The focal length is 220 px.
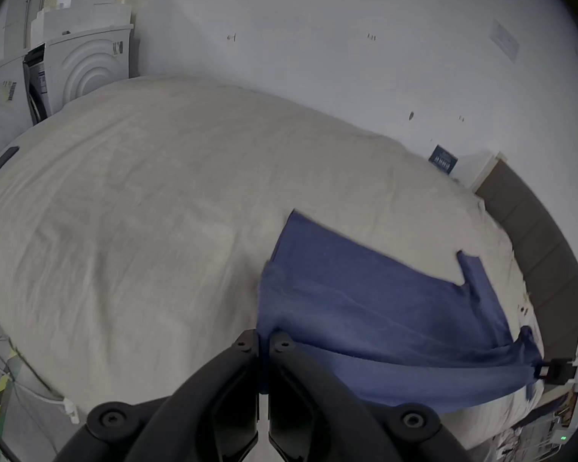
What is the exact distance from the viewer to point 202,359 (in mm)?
175

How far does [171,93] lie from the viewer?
24.43 inches

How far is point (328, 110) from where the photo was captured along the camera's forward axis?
987 millimetres

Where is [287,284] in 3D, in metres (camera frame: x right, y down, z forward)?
(-0.001, 0.065, 0.253)

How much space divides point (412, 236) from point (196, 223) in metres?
0.428

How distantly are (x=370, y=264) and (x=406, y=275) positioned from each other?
0.258ft

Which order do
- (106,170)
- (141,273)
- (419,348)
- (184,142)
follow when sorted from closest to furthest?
(141,273) < (419,348) < (106,170) < (184,142)

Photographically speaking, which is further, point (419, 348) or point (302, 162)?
point (302, 162)

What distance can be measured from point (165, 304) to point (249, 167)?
29.3 cm

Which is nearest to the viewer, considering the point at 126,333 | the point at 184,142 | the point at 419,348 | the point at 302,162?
the point at 126,333

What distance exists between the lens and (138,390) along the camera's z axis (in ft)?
0.429

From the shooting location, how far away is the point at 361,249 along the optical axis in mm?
338

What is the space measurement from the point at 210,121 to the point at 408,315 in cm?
61.7

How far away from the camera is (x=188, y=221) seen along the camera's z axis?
0.910 ft

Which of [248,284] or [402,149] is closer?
[248,284]

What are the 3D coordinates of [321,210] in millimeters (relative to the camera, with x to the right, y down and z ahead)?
(58, -37, 379)

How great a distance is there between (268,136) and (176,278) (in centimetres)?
43.7

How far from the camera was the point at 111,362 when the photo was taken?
13.5 cm

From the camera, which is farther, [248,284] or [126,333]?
[248,284]

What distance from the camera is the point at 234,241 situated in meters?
0.280

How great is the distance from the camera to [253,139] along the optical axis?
49.0 cm

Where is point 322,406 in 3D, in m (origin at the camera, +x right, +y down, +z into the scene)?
(0.012, 0.053, 0.051)

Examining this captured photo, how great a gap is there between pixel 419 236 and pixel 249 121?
536mm
